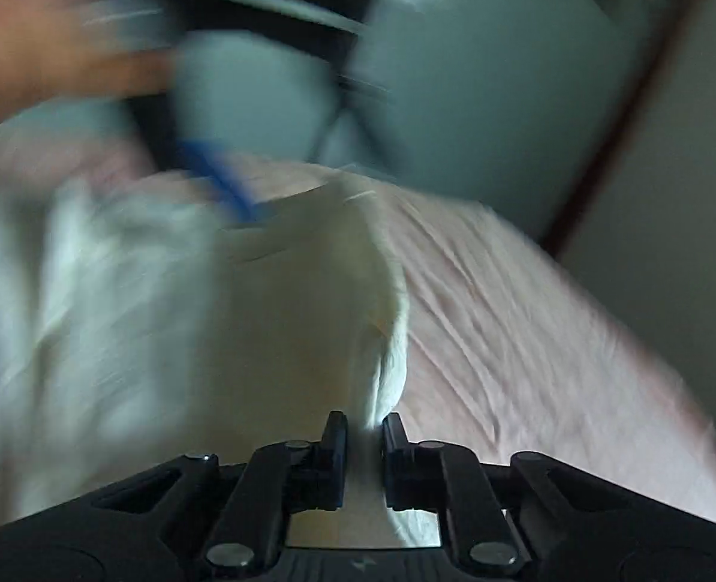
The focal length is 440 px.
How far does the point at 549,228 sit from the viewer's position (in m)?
1.326

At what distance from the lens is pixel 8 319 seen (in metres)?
0.159

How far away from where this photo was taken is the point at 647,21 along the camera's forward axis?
3.002ft

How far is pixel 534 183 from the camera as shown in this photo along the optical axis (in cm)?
116.7

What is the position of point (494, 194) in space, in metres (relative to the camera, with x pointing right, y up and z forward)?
(0.360, 0.260, 1.137)

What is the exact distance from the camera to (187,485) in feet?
0.235

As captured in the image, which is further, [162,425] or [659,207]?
[659,207]

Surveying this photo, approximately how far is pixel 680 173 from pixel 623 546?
4.358 feet

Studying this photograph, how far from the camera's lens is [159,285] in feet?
0.689

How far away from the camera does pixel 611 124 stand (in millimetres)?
1126

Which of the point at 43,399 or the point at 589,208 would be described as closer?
the point at 43,399

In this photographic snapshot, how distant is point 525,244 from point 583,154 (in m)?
0.879

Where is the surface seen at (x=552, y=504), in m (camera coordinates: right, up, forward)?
(0.033, -0.035, 0.064)

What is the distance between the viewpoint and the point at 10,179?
0.756ft

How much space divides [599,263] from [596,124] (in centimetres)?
41.7

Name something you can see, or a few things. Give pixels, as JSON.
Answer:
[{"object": "pants", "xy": [307, 306]}]

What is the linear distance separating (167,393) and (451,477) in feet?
0.430

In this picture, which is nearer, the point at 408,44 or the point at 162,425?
the point at 162,425
